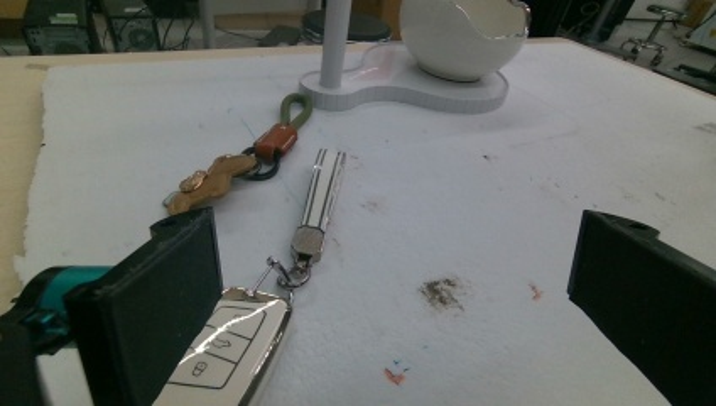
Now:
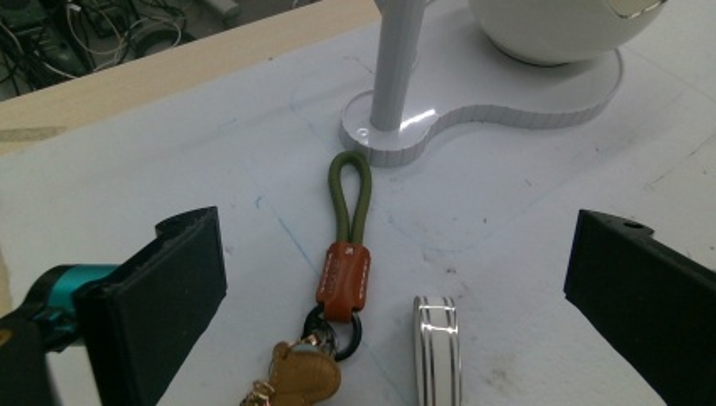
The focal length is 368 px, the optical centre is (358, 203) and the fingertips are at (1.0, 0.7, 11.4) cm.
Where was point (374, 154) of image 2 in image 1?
[317, 100]
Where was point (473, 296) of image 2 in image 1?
[366, 169]
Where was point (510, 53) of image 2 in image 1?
[429, 70]
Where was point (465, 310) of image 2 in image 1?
[357, 174]
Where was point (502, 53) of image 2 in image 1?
[425, 72]
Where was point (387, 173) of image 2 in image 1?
[324, 112]
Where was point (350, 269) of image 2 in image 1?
[281, 134]
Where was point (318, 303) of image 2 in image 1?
[253, 147]
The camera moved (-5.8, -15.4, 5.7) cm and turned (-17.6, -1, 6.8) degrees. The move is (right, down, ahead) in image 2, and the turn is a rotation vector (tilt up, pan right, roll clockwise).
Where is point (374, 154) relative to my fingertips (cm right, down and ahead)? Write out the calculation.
In image 1: (317, 100)
Lens distortion: small
Corrected for the turn = (317, 100) rotated by (17.6, 1, -6.8) degrees = (297, -31)
Parallax in y = -31 − 154 = -185 px
Pixels from centre = -31 − 203 = -234 px
Depth = (focal length × move down − pixels from centre × move ahead) / parallax = (368 × (-15.4) − (-234) × 5.7) / (-185) = (-5667.2 − (-1333.8)) / (-185) = -4333.4 / (-185) = 23.4 cm
Right of the camera = (x − centre x) × depth / focal length = (374 − 358) × 23.4 / 368 = 1.0 cm
Down from the camera = (y − centre y) × depth / focal length = (154 − 203) × 23.4 / 368 = -3.1 cm
From the fingertips = (right, down, depth) − fingertips = (1.0, -3.1, 23.4) − (1.0, 0.7, 11.4) = (0.0, -3.8, 12.0) cm
Between the fingers? no
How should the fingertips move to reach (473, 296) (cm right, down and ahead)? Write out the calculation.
In image 1: (366, 169)
Lens distortion: small
Corrected for the turn = (366, 169) rotated by (17.6, 1, -6.8) degrees = (362, 47)
Parallax in y = 47 − 296 = -249 px
Pixels from centre = 47 − 203 = -156 px
Depth = (focal length × move down − pixels from centre × move ahead) / parallax = (368 × (-15.4) − (-156) × 5.7) / (-249) = (-5667.2 − (-889.2)) / (-249) = -4778 / (-249) = 19.2 cm
Right of the camera = (x − centre x) × depth / focal length = (473 − 358) × 19.2 / 368 = 6.0 cm
Down from the camera = (y − centre y) × depth / focal length = (296 − 203) × 19.2 / 368 = 4.9 cm
From the fingertips = (right, down, depth) − fingertips = (6.0, 4.9, 19.2) − (1.0, 0.7, 11.4) = (5.0, 4.2, 7.8) cm
Between the fingers? no
